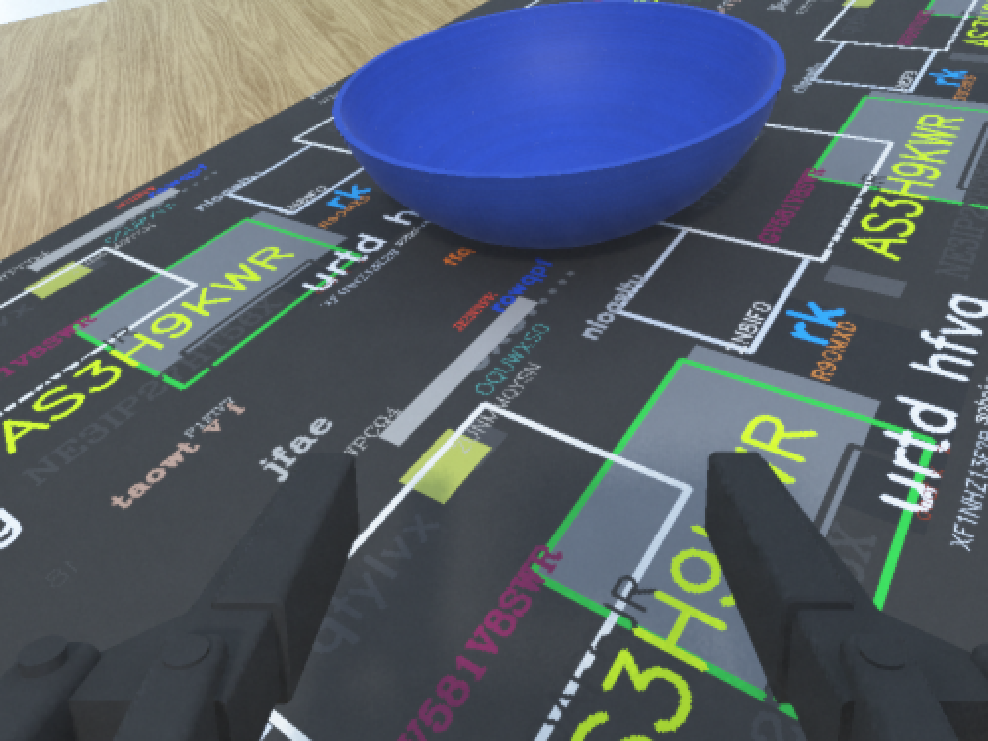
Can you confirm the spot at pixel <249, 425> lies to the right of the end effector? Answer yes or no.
no

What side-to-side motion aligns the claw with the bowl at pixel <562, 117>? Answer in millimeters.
The left-right offset of the bowl at pixel <562, 117> with respect to the end effector is 16 mm right.

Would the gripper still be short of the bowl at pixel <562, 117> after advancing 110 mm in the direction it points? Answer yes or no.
yes

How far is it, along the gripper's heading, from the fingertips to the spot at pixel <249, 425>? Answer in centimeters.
The along-axis distance from the fingertips to the spot at pixel <249, 425> works out to 10.8 cm.

